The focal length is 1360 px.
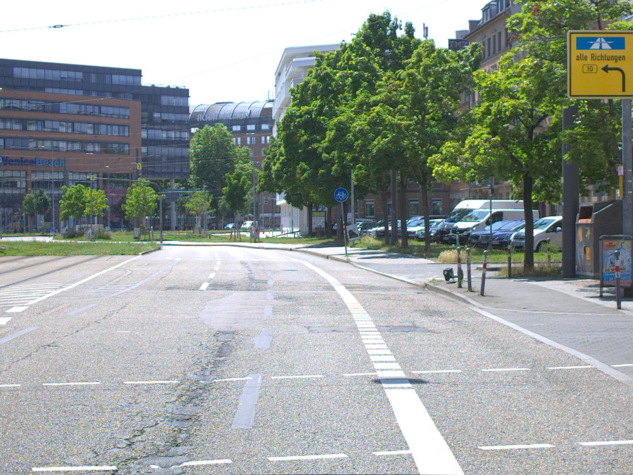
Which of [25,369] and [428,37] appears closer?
[25,369]

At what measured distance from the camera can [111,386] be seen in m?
12.4

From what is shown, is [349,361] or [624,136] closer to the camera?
[349,361]

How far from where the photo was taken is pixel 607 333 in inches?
716

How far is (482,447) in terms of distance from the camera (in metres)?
9.13

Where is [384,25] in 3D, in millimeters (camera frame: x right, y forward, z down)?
(3274, 65358, -10184)

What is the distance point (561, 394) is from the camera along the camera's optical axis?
463 inches

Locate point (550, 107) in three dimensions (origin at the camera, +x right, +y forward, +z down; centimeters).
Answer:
(537, 3101, -295)

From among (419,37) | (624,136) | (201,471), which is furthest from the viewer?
(419,37)

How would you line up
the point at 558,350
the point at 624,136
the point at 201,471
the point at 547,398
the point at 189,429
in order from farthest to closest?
the point at 624,136
the point at 558,350
the point at 547,398
the point at 189,429
the point at 201,471

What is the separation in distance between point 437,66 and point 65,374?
4356 cm

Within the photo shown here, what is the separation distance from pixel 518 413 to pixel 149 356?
18.1 ft

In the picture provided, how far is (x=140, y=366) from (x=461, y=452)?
5.78m

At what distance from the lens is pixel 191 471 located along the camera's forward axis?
8.35m

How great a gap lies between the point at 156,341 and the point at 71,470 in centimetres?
842

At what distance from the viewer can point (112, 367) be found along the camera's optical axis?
13926 millimetres

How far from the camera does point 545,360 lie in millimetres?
14503

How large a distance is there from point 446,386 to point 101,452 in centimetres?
417

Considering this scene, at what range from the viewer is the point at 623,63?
2502cm

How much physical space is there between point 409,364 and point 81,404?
4.13m

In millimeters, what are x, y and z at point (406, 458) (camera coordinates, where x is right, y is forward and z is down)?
(586, 8794, 1425)

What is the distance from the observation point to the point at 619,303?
24.4 m

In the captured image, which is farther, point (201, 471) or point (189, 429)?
point (189, 429)
